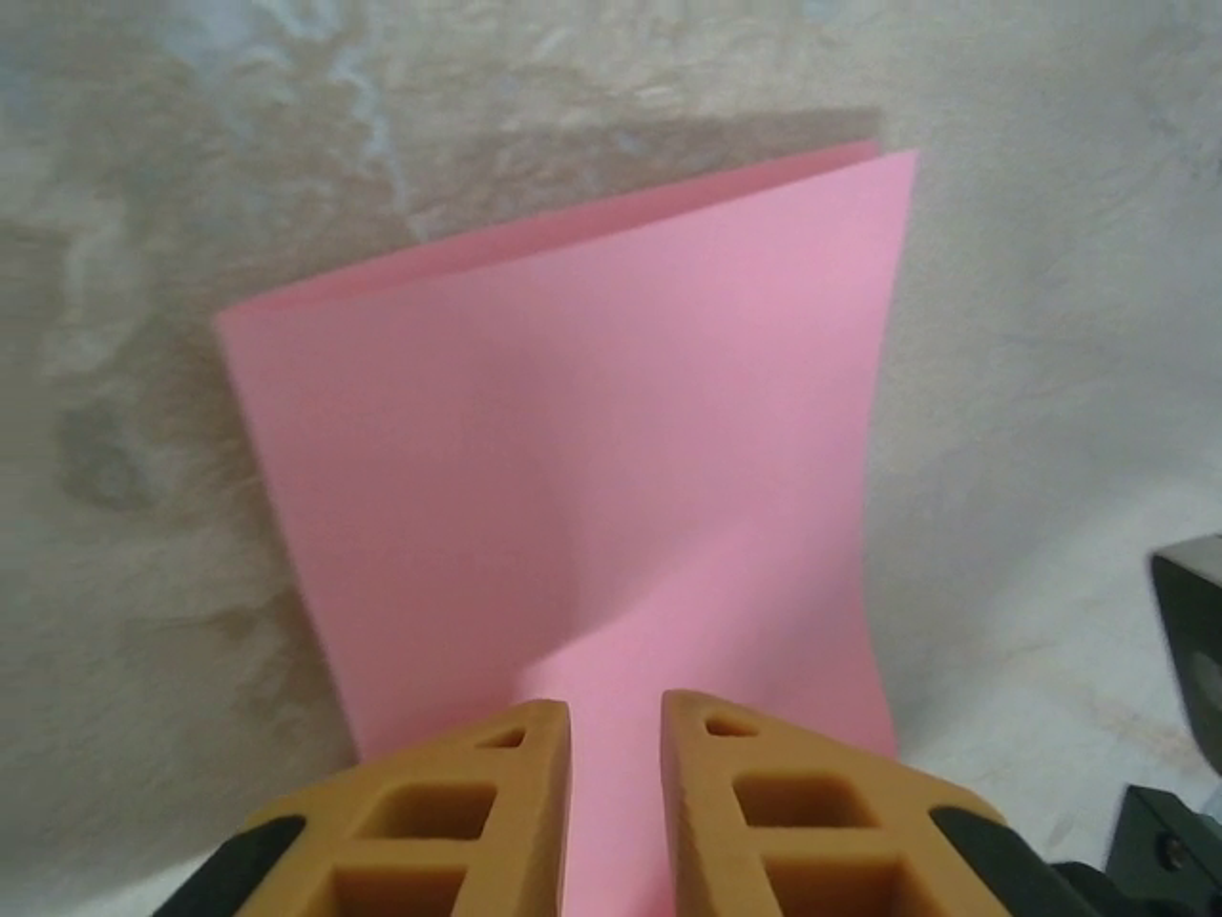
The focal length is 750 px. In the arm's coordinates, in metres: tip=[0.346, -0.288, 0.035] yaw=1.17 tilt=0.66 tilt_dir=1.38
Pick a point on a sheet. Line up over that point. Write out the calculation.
Sheet: at (573, 440)
Where the gripper would land: (535, 660)
Gap right in the picture ≈ 0.006 m
Gap up in the picture ≈ 0.032 m
Picture right, in the arm's axes = (cos(yaw), sin(yaw)) = (cos(1.17), sin(1.17)) = (0.390, 0.921)
Picture up, in the arm's axes = (-sin(yaw), cos(yaw)) = (-0.921, 0.390)
Move = gap right × picture right + gap up × picture up = 0.006 × (0.390, 0.921) + 0.032 × (-0.921, 0.390) = (-0.027, 0.018) m
Goal = tip + move = (0.346, -0.288) + (-0.027, 0.018) = (0.319, -0.270) m
Distance to move = √((-0.027)² + 0.018²) = 0.032 m
Lined up before the move (within 0.02 m)? 0.032 ≥ 0.02, so no
